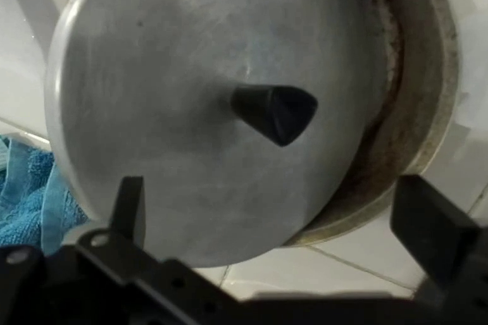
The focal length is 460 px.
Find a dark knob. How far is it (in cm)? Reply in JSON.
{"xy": [275, 109], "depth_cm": 16.7}
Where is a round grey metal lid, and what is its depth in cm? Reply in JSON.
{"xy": [211, 11], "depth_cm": 18.2}
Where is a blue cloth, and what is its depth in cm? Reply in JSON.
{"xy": [11, 208], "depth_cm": 30.5}
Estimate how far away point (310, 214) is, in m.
0.224
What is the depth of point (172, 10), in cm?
17.9
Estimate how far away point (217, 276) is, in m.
0.319
